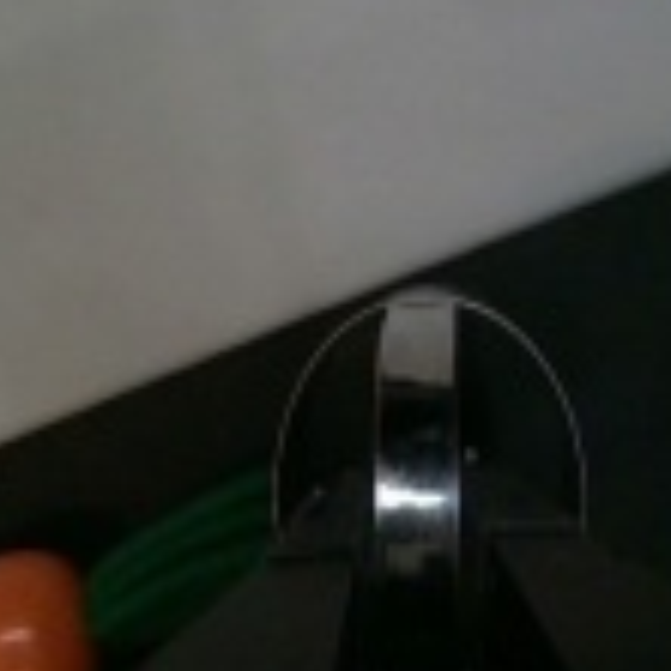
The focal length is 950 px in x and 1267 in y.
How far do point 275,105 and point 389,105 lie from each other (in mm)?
27

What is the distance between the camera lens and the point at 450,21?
223 mm

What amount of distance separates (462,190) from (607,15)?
0.045m

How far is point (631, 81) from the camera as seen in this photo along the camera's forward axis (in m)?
0.220

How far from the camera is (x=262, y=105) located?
0.229 meters

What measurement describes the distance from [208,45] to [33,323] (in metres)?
0.068

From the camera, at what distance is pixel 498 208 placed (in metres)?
0.225

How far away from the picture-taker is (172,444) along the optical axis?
254 millimetres

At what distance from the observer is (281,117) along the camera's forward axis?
0.751 feet

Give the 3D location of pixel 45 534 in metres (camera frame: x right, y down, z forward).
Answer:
(-0.079, 0.041, 0.259)

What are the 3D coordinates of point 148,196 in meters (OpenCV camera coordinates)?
(-0.045, -0.025, 0.234)

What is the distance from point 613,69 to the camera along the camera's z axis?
220 millimetres

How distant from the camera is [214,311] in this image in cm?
23.5

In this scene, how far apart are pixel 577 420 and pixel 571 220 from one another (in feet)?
0.120

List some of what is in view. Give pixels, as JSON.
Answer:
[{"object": "metal ring cookie cutter", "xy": [432, 426]}]
